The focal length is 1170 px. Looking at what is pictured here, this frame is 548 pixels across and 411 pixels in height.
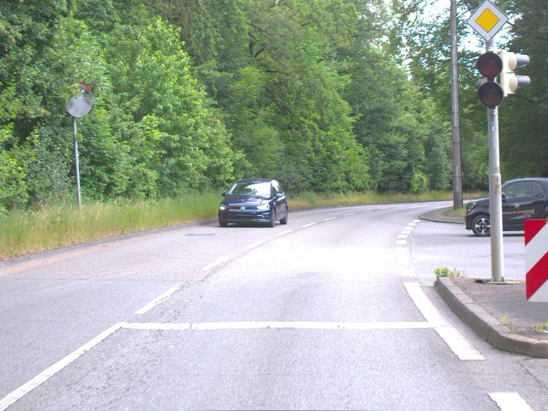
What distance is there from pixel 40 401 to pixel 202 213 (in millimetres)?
29476

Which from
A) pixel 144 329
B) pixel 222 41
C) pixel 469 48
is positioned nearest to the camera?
pixel 144 329

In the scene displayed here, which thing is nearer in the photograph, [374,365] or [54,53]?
[374,365]

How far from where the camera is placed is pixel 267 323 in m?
13.1

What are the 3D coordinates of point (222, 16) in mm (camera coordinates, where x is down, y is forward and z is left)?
(-7910, 49321, 2159)

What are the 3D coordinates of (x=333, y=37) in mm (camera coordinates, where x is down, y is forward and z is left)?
(-9577, 67206, -3408)

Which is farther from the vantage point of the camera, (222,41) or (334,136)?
(334,136)

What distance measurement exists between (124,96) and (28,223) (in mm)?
13375

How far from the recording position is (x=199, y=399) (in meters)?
8.44

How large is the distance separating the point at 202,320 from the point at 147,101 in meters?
24.8

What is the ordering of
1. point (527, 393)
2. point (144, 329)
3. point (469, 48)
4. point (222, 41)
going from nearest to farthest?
point (527, 393), point (144, 329), point (222, 41), point (469, 48)

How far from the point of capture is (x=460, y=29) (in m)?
54.1

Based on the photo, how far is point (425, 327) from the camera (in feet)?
41.3

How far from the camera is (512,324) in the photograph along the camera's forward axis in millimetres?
11249

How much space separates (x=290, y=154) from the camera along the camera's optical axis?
208ft

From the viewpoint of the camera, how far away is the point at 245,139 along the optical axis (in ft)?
169

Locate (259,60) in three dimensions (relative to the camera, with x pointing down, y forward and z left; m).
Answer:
(-6.89, 56.19, 0.72)

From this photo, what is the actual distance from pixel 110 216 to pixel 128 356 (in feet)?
57.7

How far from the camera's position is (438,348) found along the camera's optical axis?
1103 centimetres

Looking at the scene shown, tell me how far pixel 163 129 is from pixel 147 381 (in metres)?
27.9

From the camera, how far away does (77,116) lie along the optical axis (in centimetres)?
2793

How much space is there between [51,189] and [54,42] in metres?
3.71
